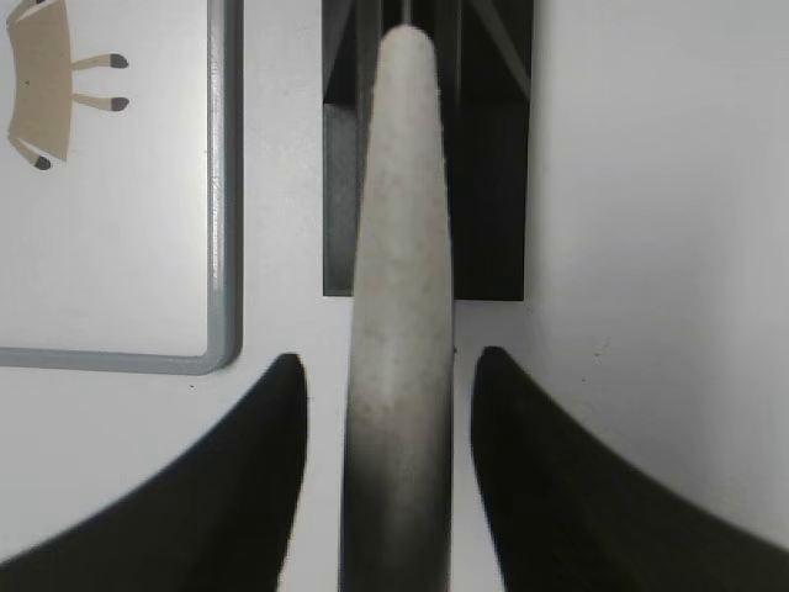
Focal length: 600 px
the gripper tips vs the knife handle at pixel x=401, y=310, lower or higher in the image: lower
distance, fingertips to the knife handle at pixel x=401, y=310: 3 centimetres
